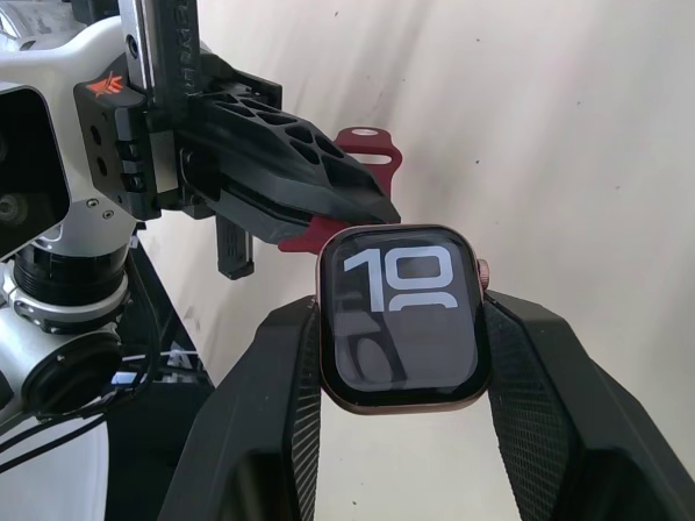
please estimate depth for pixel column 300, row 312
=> about 9.1 cm
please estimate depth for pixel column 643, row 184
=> about 13.3 cm
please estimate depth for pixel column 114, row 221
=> about 24.8 cm
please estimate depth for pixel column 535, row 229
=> about 15.8 cm
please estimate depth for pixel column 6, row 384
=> about 27.3 cm
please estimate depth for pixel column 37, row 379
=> about 27.3 cm
